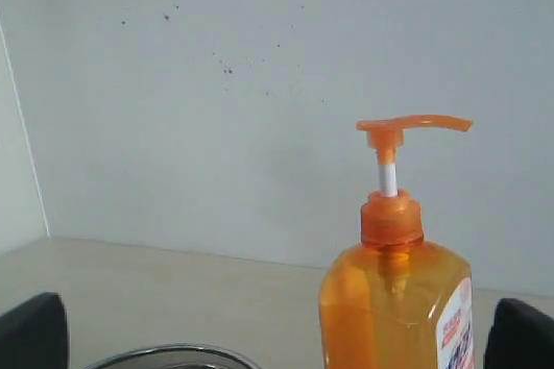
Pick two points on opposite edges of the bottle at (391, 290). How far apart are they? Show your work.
Real span ≈ 8.7 cm
Opposite edges: (320, 291), (470, 289)
Span in pixels = √((470 − 320)² + (291 − 289)²) = 150 px
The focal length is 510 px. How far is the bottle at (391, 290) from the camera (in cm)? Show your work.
Distance from the camera = focal length × real span / span in pixels = 510 × 8.7 / 150 = 29.6 cm
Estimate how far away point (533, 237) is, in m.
0.623
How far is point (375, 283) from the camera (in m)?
0.286
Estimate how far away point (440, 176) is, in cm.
65.2
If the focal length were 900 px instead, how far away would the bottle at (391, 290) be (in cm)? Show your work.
Distance from the camera = focal length × real span / span in pixels = 900 × 8.7 / 150 = 52.2 cm
